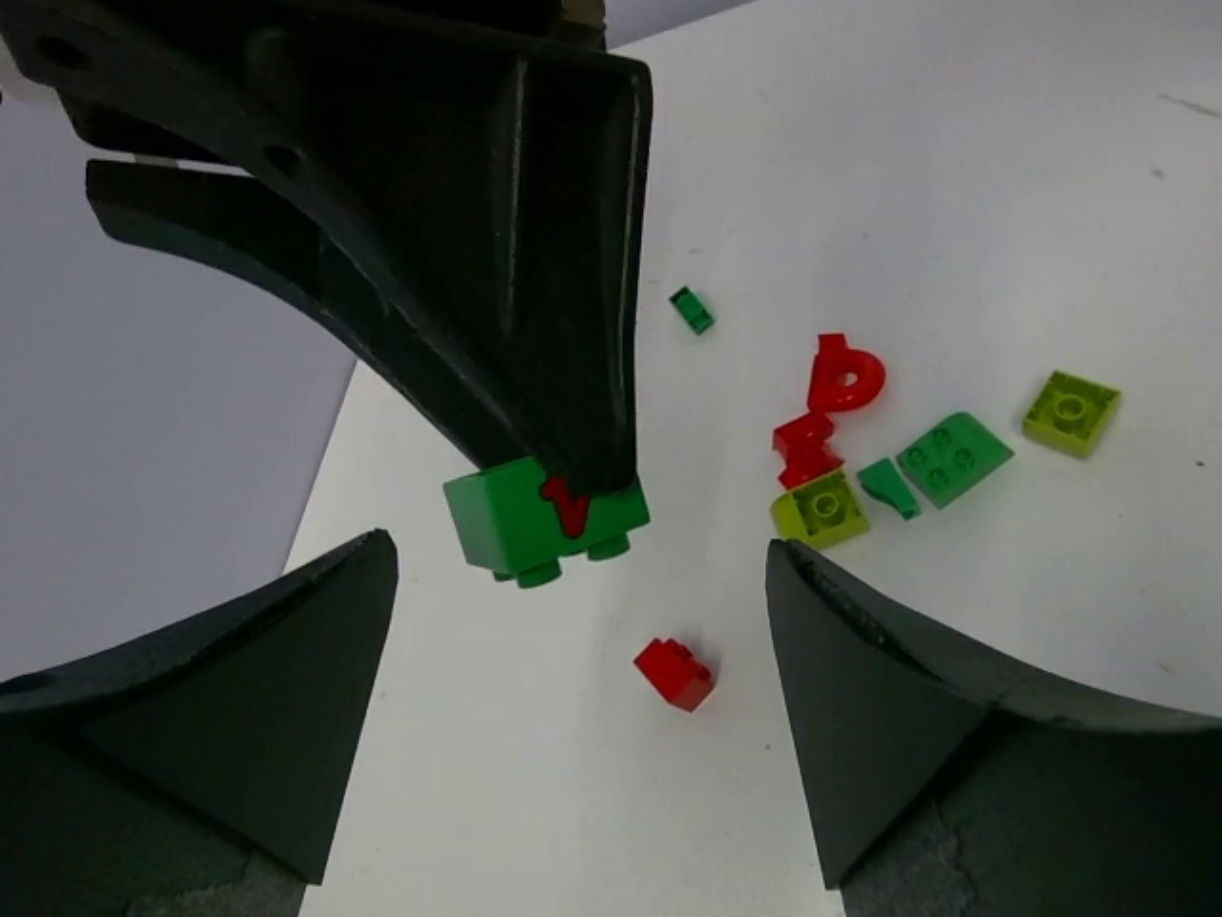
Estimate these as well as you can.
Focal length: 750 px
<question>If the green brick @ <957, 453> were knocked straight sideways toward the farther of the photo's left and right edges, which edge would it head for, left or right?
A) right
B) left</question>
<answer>B</answer>
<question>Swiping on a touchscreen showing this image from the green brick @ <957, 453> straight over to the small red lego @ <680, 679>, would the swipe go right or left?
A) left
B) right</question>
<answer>A</answer>
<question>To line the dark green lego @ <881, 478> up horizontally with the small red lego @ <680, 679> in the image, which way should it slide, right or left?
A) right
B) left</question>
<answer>B</answer>
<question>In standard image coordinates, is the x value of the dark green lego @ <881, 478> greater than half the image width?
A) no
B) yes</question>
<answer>B</answer>
